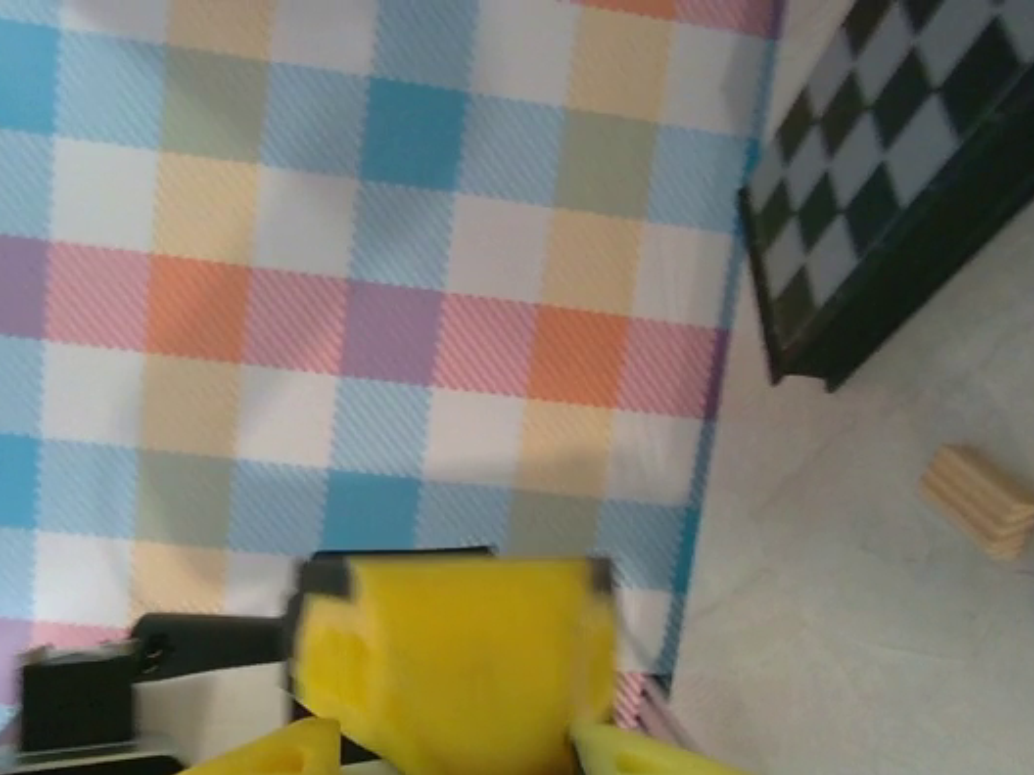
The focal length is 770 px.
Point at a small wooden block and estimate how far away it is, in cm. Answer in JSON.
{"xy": [997, 509], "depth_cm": 34.7}
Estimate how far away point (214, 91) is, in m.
0.661
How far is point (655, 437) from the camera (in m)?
0.743
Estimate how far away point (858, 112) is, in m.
0.440
